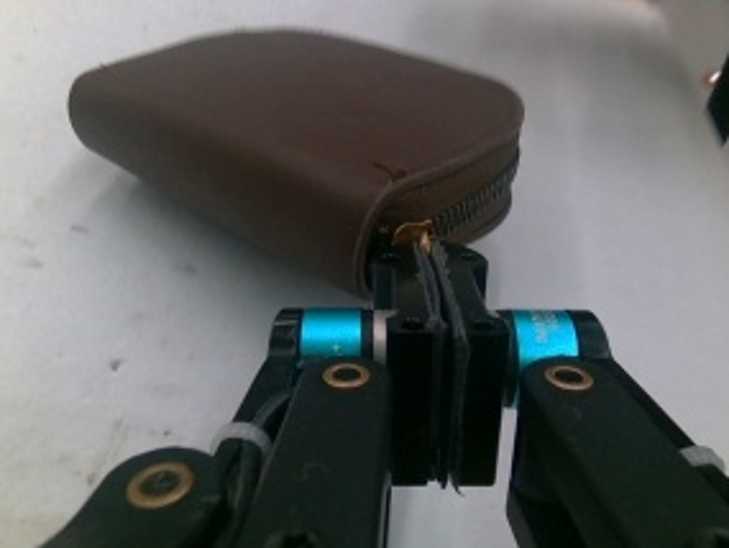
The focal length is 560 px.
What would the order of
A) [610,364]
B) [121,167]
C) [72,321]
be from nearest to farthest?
[610,364] < [72,321] < [121,167]

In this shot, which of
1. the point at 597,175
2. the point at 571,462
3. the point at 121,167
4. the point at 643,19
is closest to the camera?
the point at 571,462

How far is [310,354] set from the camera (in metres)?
0.09

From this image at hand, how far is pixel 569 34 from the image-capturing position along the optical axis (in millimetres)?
288

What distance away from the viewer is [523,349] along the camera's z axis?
84 millimetres

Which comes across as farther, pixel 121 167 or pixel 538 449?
pixel 121 167

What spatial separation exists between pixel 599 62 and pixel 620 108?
4.0 cm

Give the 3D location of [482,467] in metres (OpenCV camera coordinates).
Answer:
(0.018, 0.030, 0.084)

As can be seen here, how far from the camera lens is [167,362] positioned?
133mm

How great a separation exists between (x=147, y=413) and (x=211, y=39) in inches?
4.70

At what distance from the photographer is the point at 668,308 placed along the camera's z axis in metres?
0.17

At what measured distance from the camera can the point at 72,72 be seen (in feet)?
0.64

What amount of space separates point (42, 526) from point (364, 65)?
147 mm

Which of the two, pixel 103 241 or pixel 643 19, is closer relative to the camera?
pixel 103 241

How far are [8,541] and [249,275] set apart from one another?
7.8 cm

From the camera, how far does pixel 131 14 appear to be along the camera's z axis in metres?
0.23

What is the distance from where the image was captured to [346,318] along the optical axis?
0.09 m

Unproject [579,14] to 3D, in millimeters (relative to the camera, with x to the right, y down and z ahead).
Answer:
(119, -144, 307)

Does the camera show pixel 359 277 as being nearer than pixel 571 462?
No

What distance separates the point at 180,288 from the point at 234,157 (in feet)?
0.14

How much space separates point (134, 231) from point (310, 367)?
101mm

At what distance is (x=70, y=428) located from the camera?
0.390ft

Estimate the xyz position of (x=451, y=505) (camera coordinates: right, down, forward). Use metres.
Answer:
(0.020, 0.052, 0.123)
